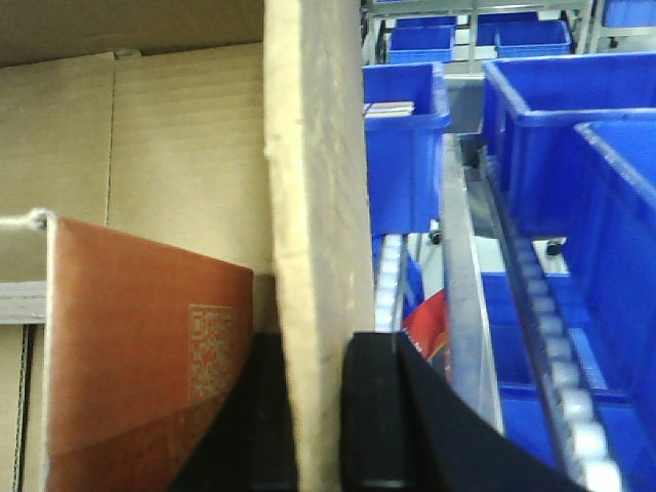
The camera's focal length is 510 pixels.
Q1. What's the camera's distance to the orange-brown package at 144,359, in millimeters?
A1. 117

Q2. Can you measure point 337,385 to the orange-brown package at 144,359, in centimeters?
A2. 5.0

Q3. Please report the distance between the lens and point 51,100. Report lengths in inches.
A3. 12.5

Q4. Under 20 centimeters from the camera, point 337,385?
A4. yes

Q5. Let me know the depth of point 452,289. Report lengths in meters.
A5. 0.578

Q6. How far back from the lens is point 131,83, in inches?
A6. 12.2

